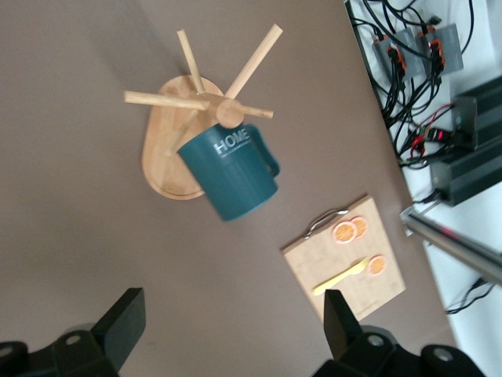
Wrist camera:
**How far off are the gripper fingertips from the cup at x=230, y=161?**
17.7 centimeters from the fingertips.

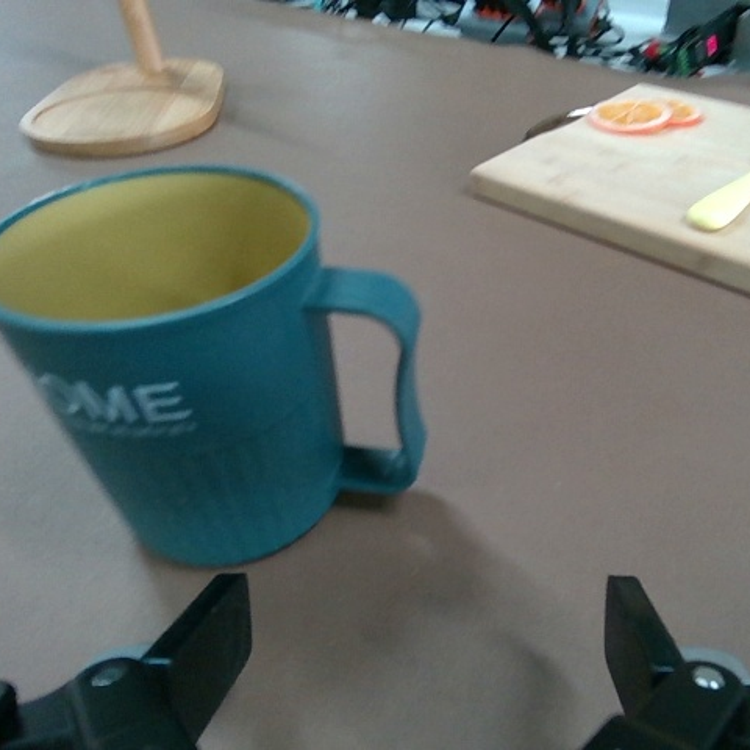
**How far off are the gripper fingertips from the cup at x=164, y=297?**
13.3 centimeters from the fingertips.

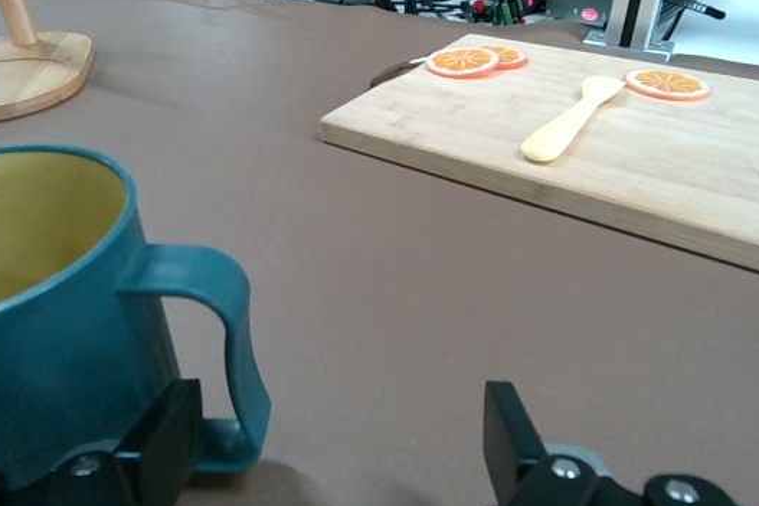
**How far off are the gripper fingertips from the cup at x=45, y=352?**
8.3 centimeters from the fingertips.

